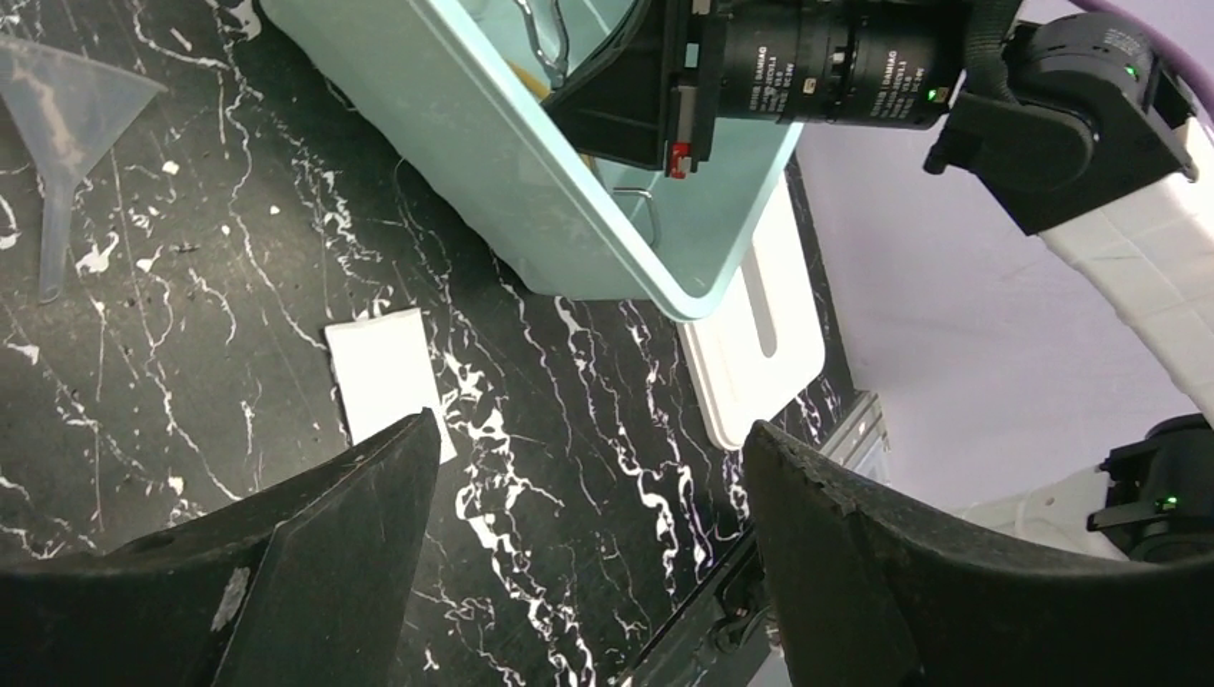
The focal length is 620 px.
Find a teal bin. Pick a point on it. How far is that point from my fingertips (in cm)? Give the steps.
Where the fingertips would meet: pixel (586, 423), depth: about 14.9 cm
Teal bin: pixel (418, 56), depth: about 27.7 cm
Ahead = object depth - fingertip depth = 27.7 - 14.9 = 12.8 cm
Right of the fingertips: about -7.7 cm
Down from the fingertips: about -15.0 cm
Total distance = sqrt(ahead^2 + right^2 + down^2) = sqrt(12.8^2 + (-7.7)^2 + (-15.0)^2) = 21.2 cm
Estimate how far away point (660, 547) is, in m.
0.532
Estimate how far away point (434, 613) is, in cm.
38.6
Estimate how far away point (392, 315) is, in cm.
36.8
